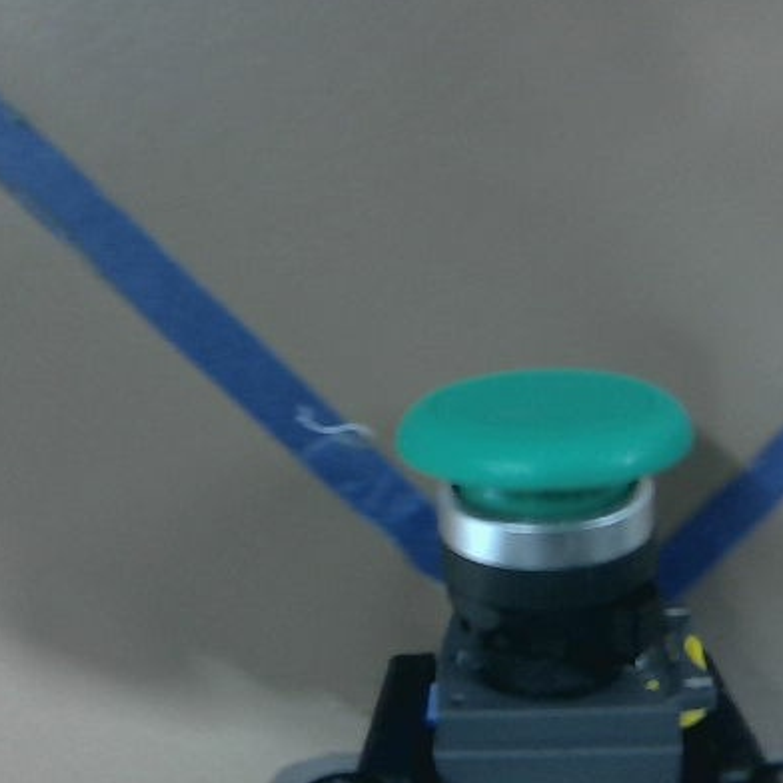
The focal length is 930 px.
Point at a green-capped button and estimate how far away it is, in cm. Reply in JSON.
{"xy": [544, 442], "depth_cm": 12.6}
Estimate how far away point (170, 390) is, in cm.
14.8
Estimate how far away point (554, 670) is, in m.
0.13
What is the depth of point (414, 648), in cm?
16.0
